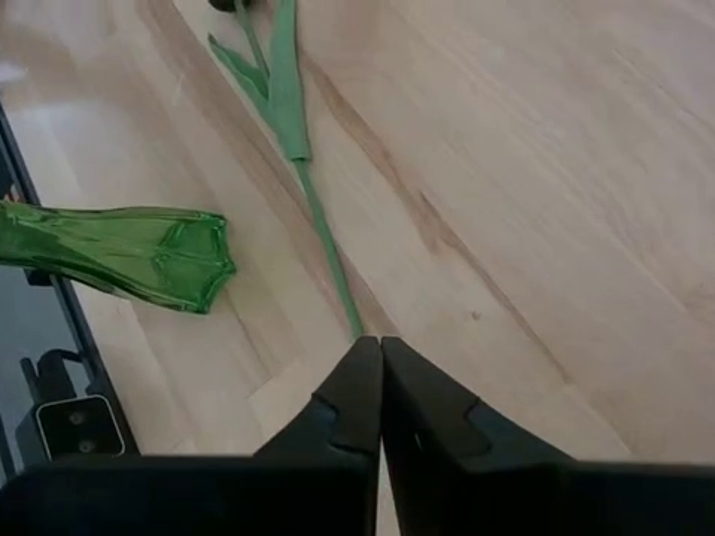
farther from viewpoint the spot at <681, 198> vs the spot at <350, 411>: the spot at <681, 198>
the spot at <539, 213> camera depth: 20 cm
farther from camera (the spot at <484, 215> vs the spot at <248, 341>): the spot at <248, 341>
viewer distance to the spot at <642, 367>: 18 cm
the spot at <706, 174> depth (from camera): 18 cm
